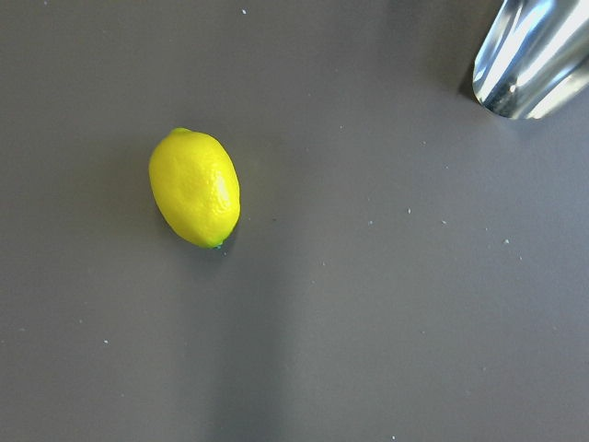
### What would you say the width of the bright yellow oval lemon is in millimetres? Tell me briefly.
The width across the bright yellow oval lemon works out to 62 millimetres.

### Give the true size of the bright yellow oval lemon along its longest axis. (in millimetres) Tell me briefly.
The estimated length of the bright yellow oval lemon is 92 millimetres.

